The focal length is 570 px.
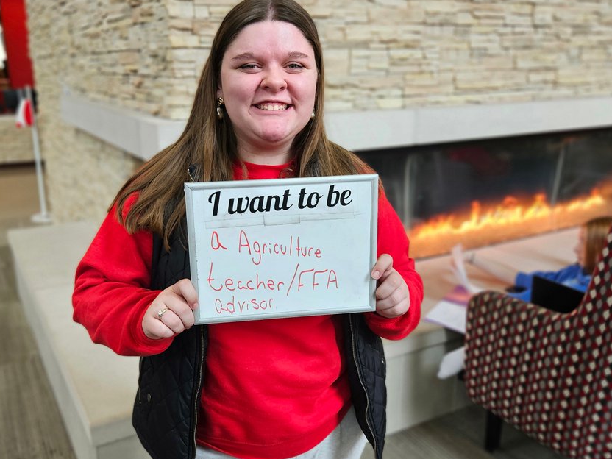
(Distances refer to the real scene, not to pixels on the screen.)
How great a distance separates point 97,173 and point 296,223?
2665 millimetres

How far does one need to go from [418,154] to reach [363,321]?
6.92 ft

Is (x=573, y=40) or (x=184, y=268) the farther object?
(x=573, y=40)

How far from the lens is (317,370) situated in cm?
103

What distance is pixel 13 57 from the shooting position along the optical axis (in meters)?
10.7

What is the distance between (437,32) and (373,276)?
2.06 m

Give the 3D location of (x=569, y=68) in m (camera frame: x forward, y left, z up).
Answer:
(3.21, -1.43, 0.88)

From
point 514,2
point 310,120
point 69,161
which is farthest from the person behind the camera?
point 69,161

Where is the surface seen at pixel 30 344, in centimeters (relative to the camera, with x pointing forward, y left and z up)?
(282, 141, -59)

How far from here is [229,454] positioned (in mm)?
1012

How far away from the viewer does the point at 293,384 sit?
998mm

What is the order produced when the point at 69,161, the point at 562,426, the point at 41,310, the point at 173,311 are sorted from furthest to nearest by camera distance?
the point at 69,161 → the point at 41,310 → the point at 562,426 → the point at 173,311

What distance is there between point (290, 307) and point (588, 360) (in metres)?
1.12

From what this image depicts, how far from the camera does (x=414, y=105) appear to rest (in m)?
2.74

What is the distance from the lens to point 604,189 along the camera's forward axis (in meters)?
4.02

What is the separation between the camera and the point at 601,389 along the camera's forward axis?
5.37 ft

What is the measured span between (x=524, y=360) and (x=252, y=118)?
1.35 meters

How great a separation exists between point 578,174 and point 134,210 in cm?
356

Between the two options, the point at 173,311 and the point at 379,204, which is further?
the point at 379,204

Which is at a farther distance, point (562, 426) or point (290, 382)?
point (562, 426)

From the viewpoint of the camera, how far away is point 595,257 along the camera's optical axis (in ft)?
7.18

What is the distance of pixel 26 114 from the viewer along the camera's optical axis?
4637 millimetres

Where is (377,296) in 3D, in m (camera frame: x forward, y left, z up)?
(0.96, -0.12, -0.11)
